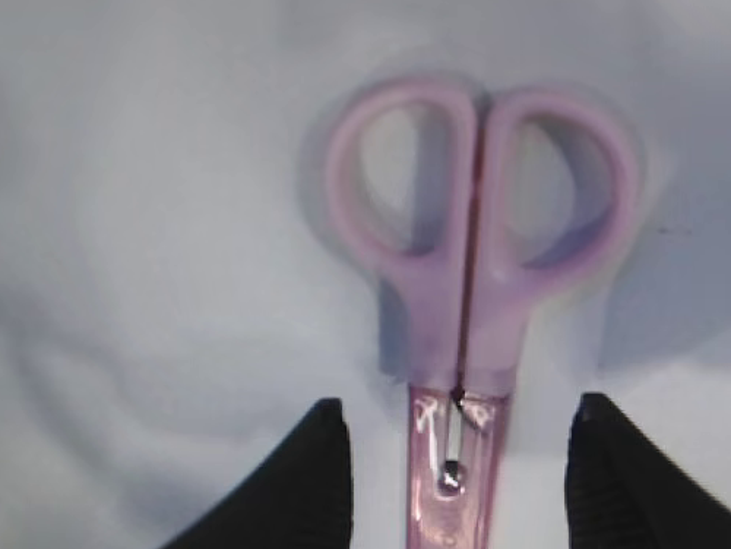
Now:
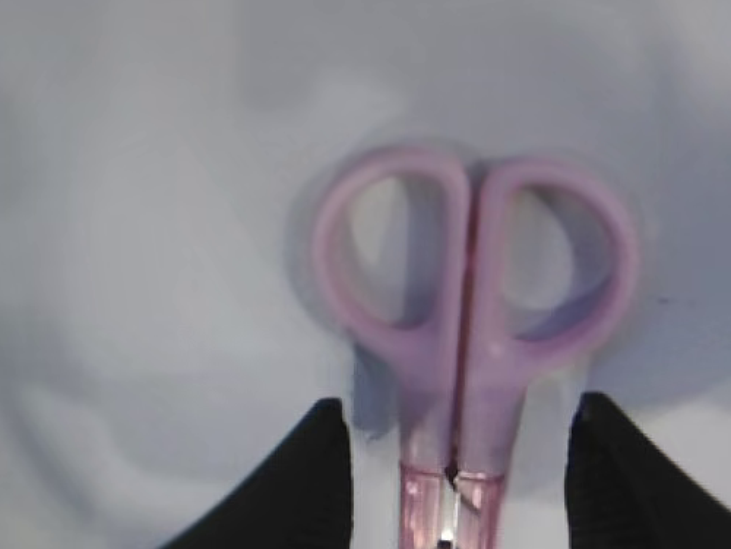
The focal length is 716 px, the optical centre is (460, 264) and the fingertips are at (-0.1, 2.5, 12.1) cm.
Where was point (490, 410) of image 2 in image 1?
[495, 334]
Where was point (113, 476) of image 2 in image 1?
[127, 427]
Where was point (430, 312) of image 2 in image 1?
[438, 239]
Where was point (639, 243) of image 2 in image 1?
[638, 174]
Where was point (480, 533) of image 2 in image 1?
[484, 453]
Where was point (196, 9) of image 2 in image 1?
out of view
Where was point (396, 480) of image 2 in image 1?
[405, 418]
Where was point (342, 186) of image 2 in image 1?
[354, 117]
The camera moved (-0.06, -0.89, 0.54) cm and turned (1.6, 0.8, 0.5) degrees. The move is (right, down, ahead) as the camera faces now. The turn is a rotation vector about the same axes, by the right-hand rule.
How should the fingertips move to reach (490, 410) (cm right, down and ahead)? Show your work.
Match in image 1: (495, 334)
Lens distortion: small
Corrected for the turn = (495, 334) rotated by (-1.6, -0.8, -0.5) degrees = (486, 354)
Shift in y = 354 - 410 = -56 px
Pixels from centre = 354 - 264 = 90 px
Depth = (focal length * move down - pixels from centre * move ahead) / shift = (716 * (-0.89) - 90 * 0.54) / (-56) = (-637.24 - 48.6) / (-56) = -685.84 / (-56) = 12.2 cm
Right of the camera = (x - centre x) * depth / focal length = (490 - 460) * 12.2 / 716 = 0.5 cm
Down from the camera = (y - centre y) * depth / focal length = (410 - 264) * 12.2 / 716 = 2.5 cm
Offset = (right, down, depth) - fingertips = (0.5, 2.5, 12.2) - (-0.1, 2.5, 12.1) = (0.6, 0.0, 0.1) cm
Is that point where the fingertips would close? yes
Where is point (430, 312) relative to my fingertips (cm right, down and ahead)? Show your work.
Match in image 1: (438, 239)
Lens distortion: small
Corrected for the turn = (438, 239) rotated by (-1.6, -0.8, -0.5) degrees = (428, 259)
Shift in y = 259 - 312 = -53 px
Pixels from centre = 259 - 264 = -5 px
Depth = (focal length * move down - pixels from centre * move ahead) / shift = (716 * (-0.89) - (-5) * 0.54) / (-53) = (-637.24 - (-2.7)) / (-53) = -634.54 / (-53) = 12.0 cm
Right of the camera = (x - centre x) * depth / focal length = (430 - 460) * 12.0 / 716 = -0.5 cm
Down from the camera = (y - centre y) * depth / focal length = (312 - 264) * 12.0 / 716 = 0.8 cm
Offset = (right, down, depth) - fingertips = (-0.5, 0.8, 12.0) - (-0.1, 2.5, 12.1) = (-0.4, -1.7, -0.1) cm
Is that point where the fingertips would close? maybe
